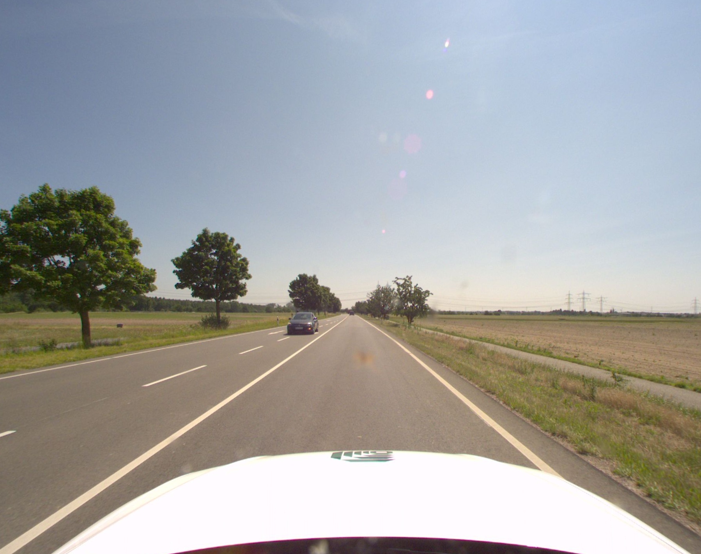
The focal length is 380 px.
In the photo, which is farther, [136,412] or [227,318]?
[227,318]

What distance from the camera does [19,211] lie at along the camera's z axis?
16232mm

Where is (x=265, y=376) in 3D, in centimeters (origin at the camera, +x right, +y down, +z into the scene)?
(-200, 234, 881)

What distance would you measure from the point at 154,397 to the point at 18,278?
1193 cm

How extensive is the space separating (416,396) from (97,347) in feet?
50.1

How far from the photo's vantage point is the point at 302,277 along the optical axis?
79.1m

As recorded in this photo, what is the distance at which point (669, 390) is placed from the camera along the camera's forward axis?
12.3 metres

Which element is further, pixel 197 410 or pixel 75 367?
pixel 75 367

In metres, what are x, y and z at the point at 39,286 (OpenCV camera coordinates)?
(-12.68, 0.43, 15.68)

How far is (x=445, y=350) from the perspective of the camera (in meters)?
14.2

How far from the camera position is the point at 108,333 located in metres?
34.2

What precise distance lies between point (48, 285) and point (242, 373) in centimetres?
1055

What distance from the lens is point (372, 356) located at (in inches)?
495

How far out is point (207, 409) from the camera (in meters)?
5.84

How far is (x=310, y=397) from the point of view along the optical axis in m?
6.54

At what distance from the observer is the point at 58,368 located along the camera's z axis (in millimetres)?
10693

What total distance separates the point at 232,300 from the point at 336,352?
20.8 meters

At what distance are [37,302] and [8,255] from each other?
222cm

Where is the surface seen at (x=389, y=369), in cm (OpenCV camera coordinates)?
(102, 239, 967)

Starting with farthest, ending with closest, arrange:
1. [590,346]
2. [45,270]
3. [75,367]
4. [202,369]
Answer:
[590,346] > [45,270] > [75,367] > [202,369]

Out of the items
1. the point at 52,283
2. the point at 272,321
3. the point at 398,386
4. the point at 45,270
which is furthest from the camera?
the point at 272,321

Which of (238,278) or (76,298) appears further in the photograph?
(238,278)

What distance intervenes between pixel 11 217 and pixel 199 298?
613 inches
